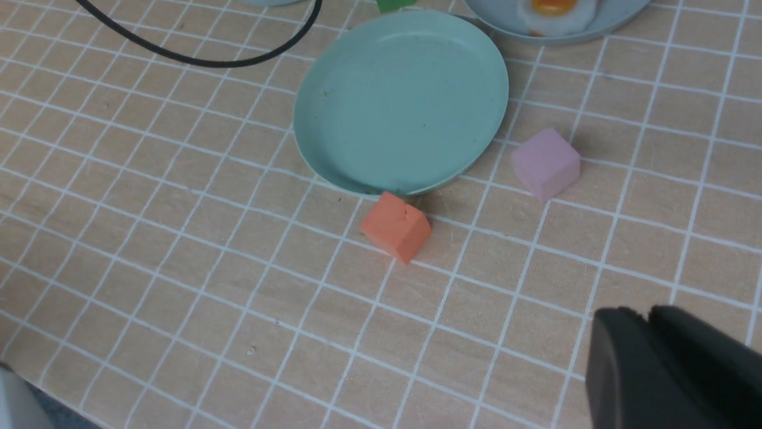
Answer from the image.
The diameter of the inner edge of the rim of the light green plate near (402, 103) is 6.9 in.
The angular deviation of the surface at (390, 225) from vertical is 88°.
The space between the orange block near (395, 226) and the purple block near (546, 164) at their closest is 2.9 in.
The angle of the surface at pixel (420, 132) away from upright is 89°.
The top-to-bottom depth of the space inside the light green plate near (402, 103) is 0.6 in.
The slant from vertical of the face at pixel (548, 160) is 89°.
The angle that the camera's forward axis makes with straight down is 30°.
